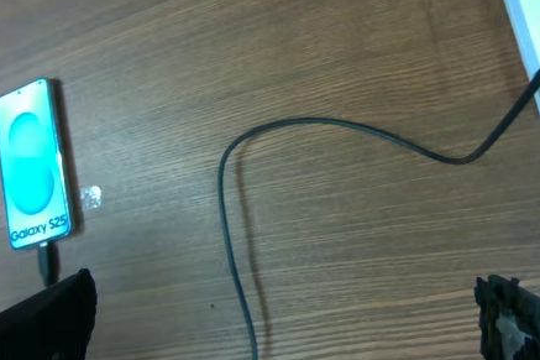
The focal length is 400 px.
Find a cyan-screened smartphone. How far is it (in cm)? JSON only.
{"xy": [38, 207], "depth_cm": 34.6}
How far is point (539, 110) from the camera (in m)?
0.255
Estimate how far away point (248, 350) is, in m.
0.289
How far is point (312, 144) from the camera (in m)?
0.296
